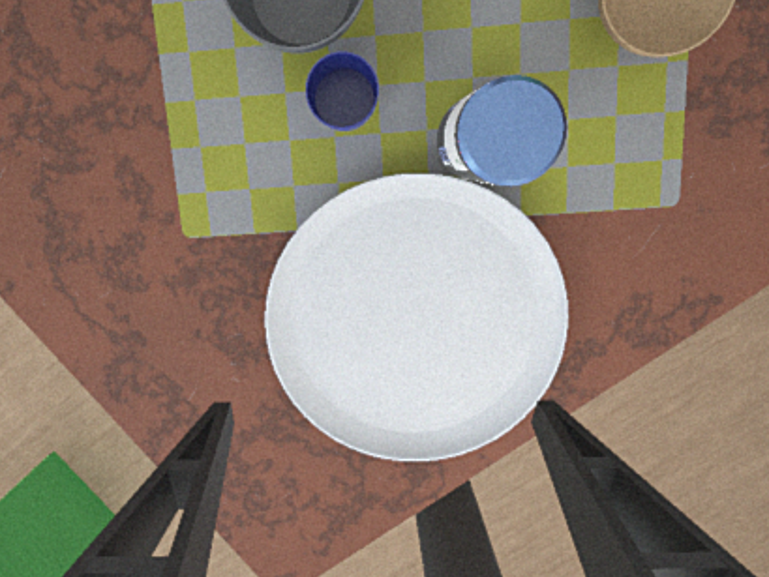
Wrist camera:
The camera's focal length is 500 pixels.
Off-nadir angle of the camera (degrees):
14
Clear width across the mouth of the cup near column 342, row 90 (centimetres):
5.5
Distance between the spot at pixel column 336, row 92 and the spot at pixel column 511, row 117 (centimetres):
16.7
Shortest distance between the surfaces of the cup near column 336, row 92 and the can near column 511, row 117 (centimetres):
5.8
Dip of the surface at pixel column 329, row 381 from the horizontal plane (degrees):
0
